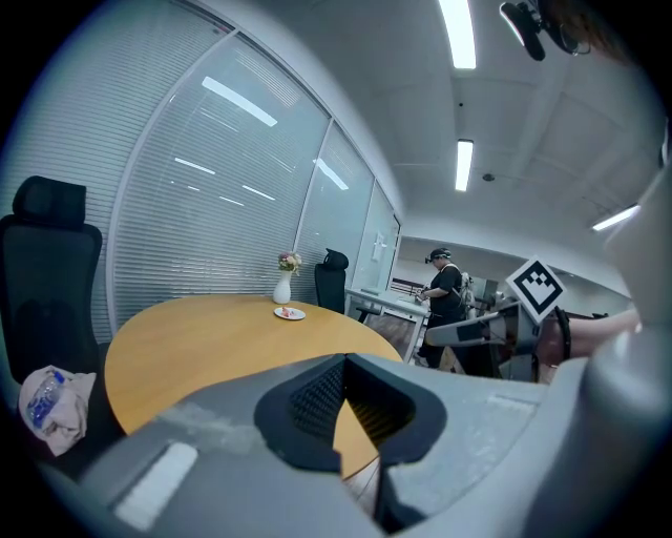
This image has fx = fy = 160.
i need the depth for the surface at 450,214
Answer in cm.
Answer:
323.8 centimeters
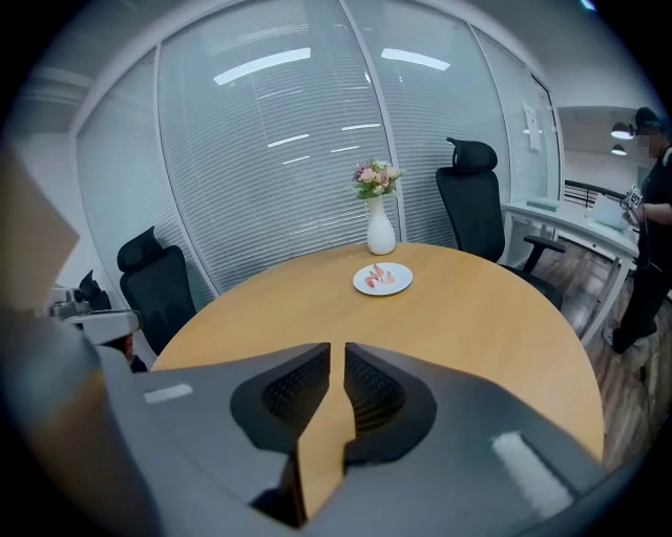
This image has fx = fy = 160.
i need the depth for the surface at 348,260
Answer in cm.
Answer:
57.1 centimeters
